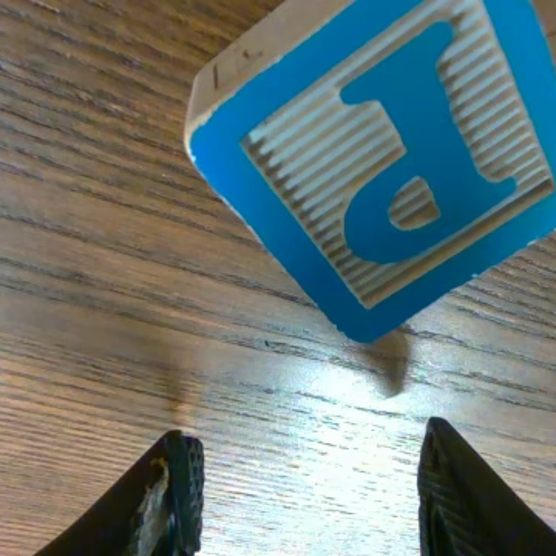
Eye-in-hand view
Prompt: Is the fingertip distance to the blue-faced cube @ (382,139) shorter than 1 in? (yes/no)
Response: No.

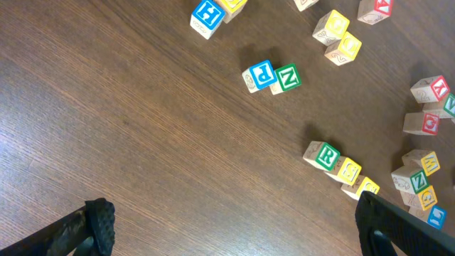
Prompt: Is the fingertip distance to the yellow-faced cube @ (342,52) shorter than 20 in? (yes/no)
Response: Yes.

